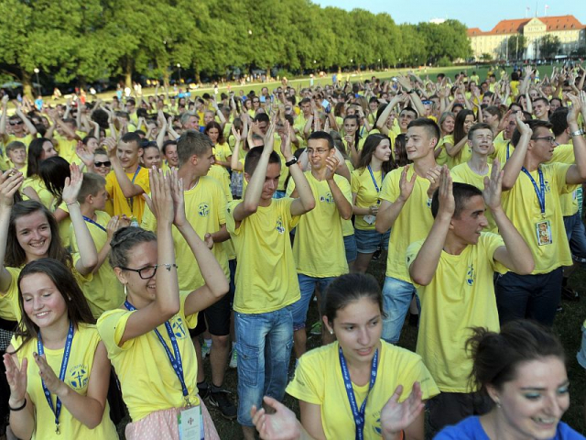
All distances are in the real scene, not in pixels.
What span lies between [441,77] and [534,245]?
17007mm

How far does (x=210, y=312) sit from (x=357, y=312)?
2.33 metres

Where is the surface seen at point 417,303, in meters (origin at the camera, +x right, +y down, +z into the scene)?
(1.40, 0.95, 5.62)

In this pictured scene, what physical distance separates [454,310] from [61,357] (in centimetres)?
235

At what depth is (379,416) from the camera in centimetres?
241

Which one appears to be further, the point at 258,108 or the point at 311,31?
the point at 311,31

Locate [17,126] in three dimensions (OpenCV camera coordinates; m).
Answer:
(-5.68, -1.92, 10.08)

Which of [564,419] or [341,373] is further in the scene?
[564,419]

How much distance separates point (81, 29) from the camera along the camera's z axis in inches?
1777

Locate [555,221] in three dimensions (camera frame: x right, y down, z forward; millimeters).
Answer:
(2346, 12, 4484)

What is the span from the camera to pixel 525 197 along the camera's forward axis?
4.40 m

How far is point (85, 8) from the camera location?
145ft

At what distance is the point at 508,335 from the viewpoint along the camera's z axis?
209 centimetres

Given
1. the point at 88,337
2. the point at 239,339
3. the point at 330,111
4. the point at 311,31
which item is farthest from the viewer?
the point at 311,31

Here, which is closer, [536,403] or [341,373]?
[536,403]

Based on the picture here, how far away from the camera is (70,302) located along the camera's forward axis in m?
2.77

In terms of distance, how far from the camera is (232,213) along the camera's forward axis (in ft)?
12.8

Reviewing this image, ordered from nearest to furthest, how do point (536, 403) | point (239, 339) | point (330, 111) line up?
1. point (536, 403)
2. point (239, 339)
3. point (330, 111)

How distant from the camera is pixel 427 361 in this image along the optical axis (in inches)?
127

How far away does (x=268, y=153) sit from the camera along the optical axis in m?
3.61

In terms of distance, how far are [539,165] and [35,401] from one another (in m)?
4.43

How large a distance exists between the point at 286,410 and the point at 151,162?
4.39m

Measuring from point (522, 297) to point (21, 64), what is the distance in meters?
44.0
